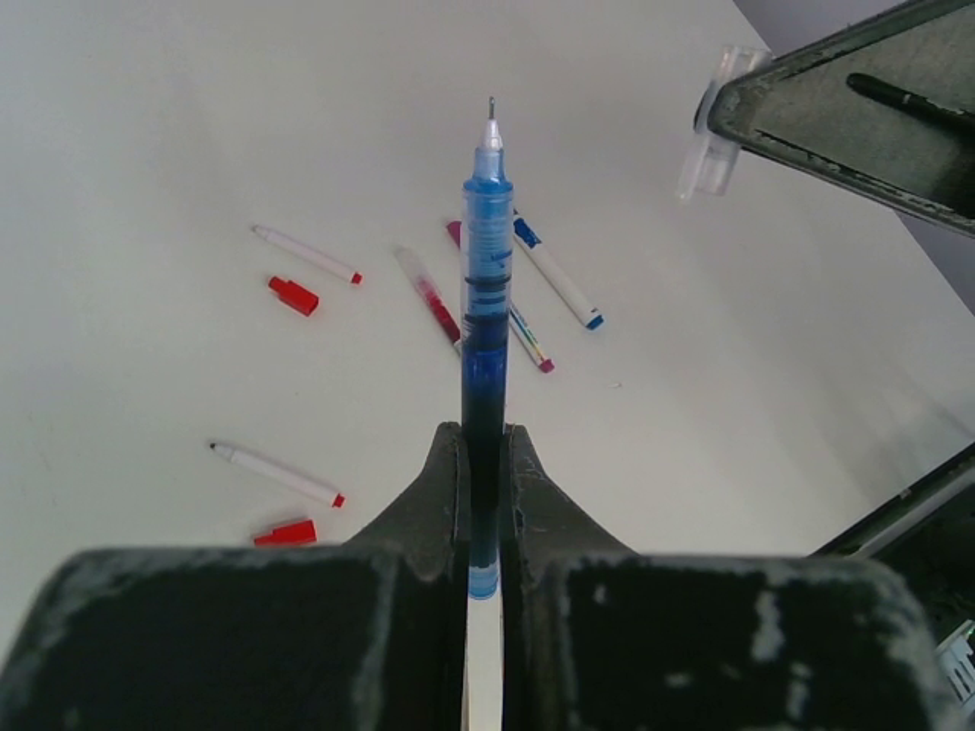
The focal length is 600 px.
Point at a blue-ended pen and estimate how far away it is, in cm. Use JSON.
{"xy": [555, 282], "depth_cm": 47.5}
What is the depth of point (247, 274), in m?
0.407
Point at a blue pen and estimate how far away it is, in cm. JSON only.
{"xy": [488, 288], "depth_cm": 11.1}
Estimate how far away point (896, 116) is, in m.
0.154
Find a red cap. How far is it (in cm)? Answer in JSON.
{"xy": [293, 294], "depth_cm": 40.2}
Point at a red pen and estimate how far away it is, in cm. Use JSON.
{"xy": [430, 294], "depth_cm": 44.0}
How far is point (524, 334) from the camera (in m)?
0.443
